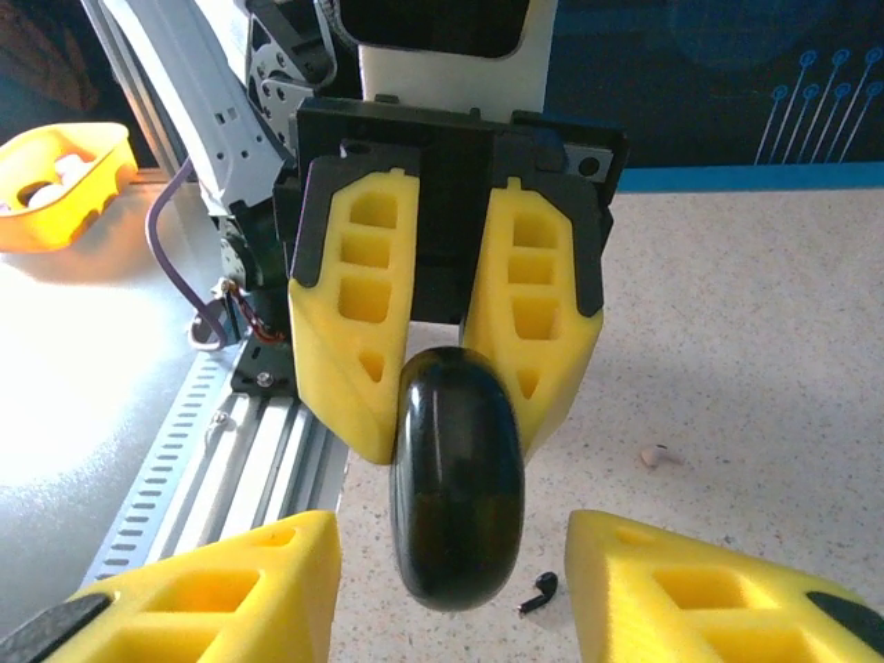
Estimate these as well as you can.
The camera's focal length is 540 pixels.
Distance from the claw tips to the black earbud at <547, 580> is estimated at 299 millimetres.
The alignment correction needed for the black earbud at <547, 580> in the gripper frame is 66 millimetres to the right and 230 millimetres down.
